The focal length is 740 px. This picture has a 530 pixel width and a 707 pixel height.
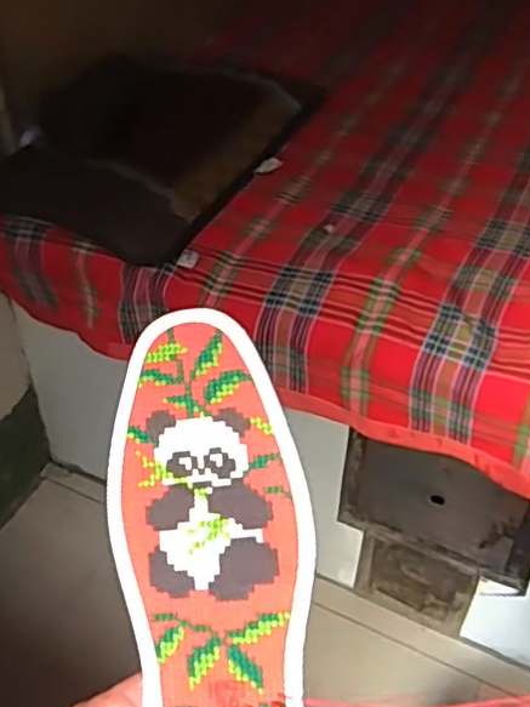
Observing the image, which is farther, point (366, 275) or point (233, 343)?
point (366, 275)

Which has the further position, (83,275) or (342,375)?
(83,275)

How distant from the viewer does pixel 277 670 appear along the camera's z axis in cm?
26.3

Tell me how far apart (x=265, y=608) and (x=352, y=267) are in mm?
685

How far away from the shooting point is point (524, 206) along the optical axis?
1.051 meters

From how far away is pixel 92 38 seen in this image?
3.704ft

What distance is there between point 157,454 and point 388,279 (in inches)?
25.33

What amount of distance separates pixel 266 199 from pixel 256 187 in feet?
0.105

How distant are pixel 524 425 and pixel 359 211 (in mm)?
382

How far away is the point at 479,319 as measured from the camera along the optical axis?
0.852 meters

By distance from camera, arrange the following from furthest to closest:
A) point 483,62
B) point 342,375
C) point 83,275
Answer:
point 483,62 > point 83,275 > point 342,375

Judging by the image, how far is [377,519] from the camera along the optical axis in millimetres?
1081

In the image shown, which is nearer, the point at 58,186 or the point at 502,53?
the point at 58,186

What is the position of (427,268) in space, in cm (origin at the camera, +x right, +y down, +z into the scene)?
(19.5, -10.3, 93.1)

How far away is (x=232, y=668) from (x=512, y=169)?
1.022 meters

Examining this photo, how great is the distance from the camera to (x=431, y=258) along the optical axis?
0.948 metres

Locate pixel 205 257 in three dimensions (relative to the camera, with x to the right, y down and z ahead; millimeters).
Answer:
(-77, -122, 947)

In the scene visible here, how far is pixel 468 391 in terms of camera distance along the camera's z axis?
813 mm

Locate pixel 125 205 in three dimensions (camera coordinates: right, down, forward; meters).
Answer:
(-0.186, -0.196, 0.974)

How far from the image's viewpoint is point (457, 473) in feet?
3.133

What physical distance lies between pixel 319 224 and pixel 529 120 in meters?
0.466

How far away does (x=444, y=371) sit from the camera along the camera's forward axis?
2.681 ft

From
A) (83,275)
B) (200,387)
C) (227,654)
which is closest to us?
(227,654)
